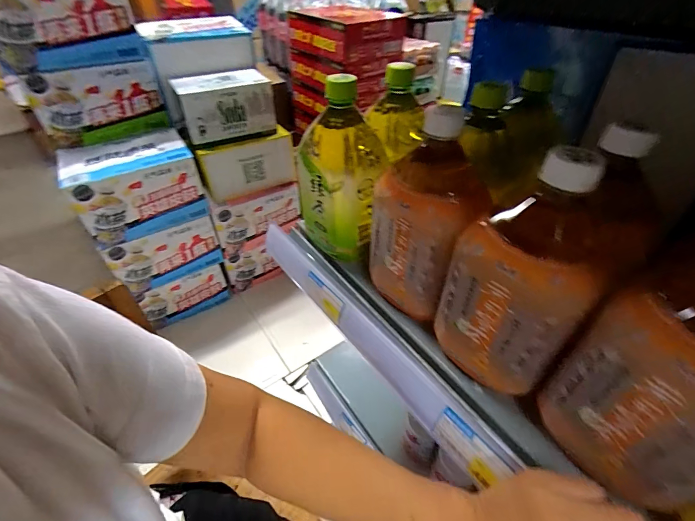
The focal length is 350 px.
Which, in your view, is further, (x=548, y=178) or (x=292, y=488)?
(x=292, y=488)

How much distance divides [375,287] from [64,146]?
4.059 ft

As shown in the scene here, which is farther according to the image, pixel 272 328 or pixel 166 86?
pixel 272 328

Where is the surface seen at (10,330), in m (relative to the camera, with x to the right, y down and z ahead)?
(-0.164, 0.034, 0.169)

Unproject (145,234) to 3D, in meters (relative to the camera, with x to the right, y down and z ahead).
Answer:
(-0.664, -0.086, 1.137)

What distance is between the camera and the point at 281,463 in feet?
0.95

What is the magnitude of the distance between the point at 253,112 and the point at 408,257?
3.530 ft

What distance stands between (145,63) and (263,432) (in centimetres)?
121.7

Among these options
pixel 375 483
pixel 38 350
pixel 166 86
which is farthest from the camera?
pixel 166 86

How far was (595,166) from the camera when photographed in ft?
0.64

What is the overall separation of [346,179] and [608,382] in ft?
0.86

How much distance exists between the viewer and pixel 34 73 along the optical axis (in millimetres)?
942

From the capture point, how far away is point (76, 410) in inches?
7.50

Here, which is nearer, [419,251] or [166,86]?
[419,251]

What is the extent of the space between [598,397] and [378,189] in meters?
0.22

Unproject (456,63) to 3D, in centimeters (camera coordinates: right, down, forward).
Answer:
(58.7, -106.0, 186.5)

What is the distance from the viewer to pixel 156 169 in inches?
41.86

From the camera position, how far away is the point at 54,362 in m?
0.18

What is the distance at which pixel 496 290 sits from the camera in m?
0.24

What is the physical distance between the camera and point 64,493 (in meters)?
0.18

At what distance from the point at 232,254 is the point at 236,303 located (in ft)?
0.78

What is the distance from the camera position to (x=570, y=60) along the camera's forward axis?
0.41 meters

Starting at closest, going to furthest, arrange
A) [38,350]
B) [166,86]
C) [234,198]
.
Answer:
[38,350]
[166,86]
[234,198]
